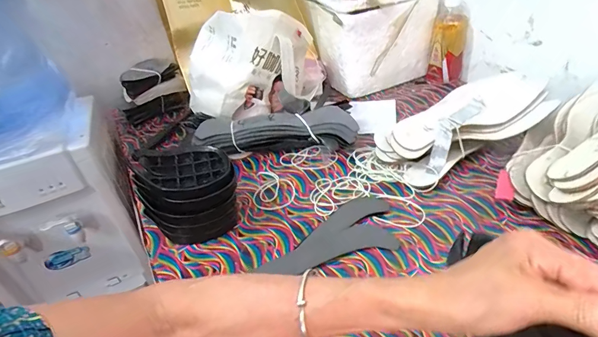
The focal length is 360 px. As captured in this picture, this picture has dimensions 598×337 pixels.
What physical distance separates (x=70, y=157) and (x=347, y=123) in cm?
49.0

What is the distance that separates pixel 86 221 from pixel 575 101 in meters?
0.913

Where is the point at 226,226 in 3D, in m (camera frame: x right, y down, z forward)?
(-0.107, 0.087, 0.529)

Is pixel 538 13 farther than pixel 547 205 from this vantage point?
Yes

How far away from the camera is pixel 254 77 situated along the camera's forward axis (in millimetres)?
684

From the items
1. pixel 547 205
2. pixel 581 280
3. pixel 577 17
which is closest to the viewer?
pixel 581 280

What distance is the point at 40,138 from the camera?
58.5cm

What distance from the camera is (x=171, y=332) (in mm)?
297

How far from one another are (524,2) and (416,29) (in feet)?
0.698

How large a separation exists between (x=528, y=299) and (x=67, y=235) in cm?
74.2

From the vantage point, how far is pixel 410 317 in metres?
0.248

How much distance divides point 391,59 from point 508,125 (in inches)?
13.08

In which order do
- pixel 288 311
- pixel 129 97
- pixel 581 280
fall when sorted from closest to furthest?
pixel 581 280 < pixel 288 311 < pixel 129 97

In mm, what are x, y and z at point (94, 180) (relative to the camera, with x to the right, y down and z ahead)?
(-380, 23, 662)

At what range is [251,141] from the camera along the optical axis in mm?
673

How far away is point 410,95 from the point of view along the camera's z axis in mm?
848

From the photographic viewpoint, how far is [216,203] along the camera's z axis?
497 mm

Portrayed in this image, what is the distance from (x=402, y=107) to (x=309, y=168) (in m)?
0.298

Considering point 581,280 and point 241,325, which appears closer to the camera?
point 581,280

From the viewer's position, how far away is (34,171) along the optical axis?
0.592 metres

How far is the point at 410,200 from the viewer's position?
1.809ft

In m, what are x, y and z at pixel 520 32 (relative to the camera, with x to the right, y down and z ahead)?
(0.449, -0.275, 0.721)

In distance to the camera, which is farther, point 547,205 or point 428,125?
point 428,125
